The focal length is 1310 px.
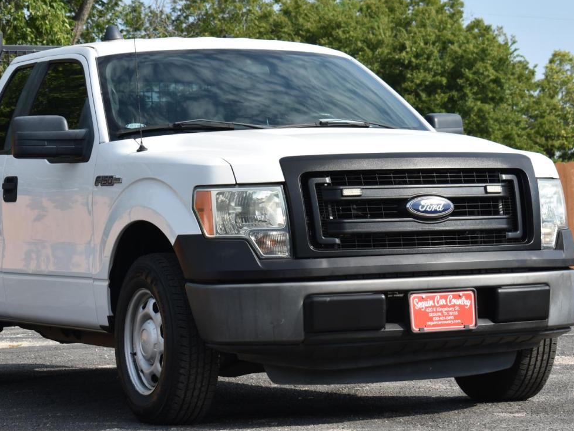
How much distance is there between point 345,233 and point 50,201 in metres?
2.17

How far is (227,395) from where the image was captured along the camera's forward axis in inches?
329

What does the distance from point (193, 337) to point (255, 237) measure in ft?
1.96

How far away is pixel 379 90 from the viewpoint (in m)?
8.24

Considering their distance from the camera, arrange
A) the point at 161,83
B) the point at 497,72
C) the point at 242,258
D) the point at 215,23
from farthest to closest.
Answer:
1. the point at 497,72
2. the point at 215,23
3. the point at 161,83
4. the point at 242,258

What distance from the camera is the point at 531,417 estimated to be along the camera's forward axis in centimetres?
678

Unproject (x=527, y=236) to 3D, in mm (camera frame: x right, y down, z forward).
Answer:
(1235, 105, 6796)

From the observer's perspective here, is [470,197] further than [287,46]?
No

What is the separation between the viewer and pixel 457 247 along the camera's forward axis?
653cm

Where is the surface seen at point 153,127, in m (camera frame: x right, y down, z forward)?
(-0.74, -0.48, 7.22)

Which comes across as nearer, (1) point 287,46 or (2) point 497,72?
(1) point 287,46

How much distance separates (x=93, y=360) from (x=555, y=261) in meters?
5.52

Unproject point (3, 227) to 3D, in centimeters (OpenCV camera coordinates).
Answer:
(-177, 7, 816)

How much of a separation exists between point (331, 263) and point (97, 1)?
97.4 feet

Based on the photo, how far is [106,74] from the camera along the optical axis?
299 inches

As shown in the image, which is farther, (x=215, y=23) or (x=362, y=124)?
(x=215, y=23)

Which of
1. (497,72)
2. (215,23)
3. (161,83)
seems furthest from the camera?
(497,72)

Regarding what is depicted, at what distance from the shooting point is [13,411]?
25.4 feet

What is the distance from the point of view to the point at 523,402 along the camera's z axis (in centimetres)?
750

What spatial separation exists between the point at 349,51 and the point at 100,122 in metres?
47.7

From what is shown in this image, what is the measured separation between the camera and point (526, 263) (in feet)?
22.0

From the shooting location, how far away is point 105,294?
7.12m

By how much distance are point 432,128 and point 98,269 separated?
2.29 m
